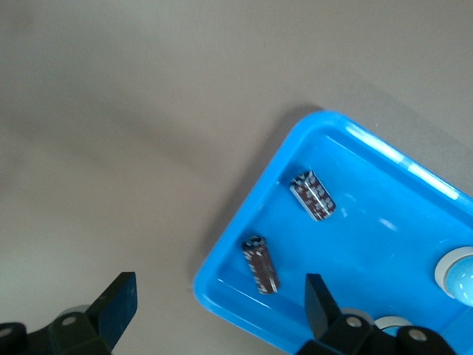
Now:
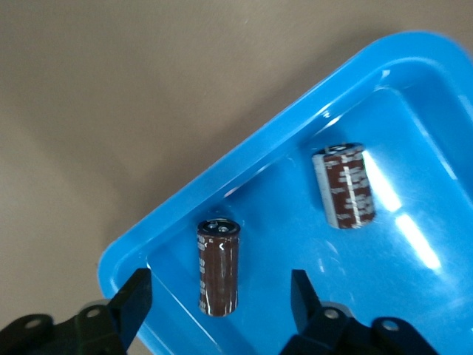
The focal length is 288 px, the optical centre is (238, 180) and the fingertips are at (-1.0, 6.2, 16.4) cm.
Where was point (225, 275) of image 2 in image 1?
[266, 269]
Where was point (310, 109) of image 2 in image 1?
[278, 165]
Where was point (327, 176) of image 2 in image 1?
[300, 197]
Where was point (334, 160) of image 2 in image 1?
[300, 187]
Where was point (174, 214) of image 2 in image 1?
[224, 245]
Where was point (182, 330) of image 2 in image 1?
[253, 309]
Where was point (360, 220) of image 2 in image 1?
[328, 212]
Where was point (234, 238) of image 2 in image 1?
[264, 246]
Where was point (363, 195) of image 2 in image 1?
[323, 199]
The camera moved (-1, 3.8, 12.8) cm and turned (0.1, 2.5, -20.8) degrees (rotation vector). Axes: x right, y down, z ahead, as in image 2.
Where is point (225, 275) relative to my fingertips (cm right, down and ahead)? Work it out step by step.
Match in image 1: (266, 269)
Lens distortion: small
Corrected for the turn = (266, 269) rotated by (-0.1, -2.5, 20.8) degrees = (220, 271)
Disparity in x = 220 − 225 = -5 px, too small to triangulate
Depth ≈ 18.7 cm
Right of the camera = (x − centre x) × depth ÷ focal length = (225 − 238) × 18.7 ÷ 288 = -0.8 cm
Down from the camera = (y − centre y) × depth ÷ focal length = (275 − 180) × 18.7 ÷ 288 = 6.2 cm
From the fingertips = (right, down, depth) − fingertips = (-0.8, 6.2, 18.7) − (-1.0, 6.2, 16.4) = (0.2, 0.0, 2.3) cm
Between the fingers? no
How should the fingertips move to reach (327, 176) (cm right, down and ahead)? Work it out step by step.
Match in image 1: (300, 197)
Lens distortion: small
Corrected for the turn = (300, 197) rotated by (-0.1, -2.5, 20.8) degrees = (277, 216)
Disparity in x = 277 − 327 = -50 px
Pixels from centre = 277 − 238 = 39 px
Depth = (focal length × move right − pixels from centre × move ahead) ÷ disparity = (288 × (-1) − 39 × 12.8) ÷ (-50) = (-288 − 499.2) ÷ (-50) = -787.2 ÷ (-50) = 15.7 cm
Right of the camera = (x − centre x) × depth ÷ focal length = (327 − 238) × 15.7 ÷ 288 = 4.9 cm
Down from the camera = (y − centre y) × depth ÷ focal length = (176 − 180) × 15.7 ÷ 288 = -0.2 cm
From the fingertips = (right, down, depth) − fingertips = (4.9, -0.2, 15.7) − (-1.0, 6.2, 16.4) = (5.9, -6.4, -0.7) cm
Between the fingers? no
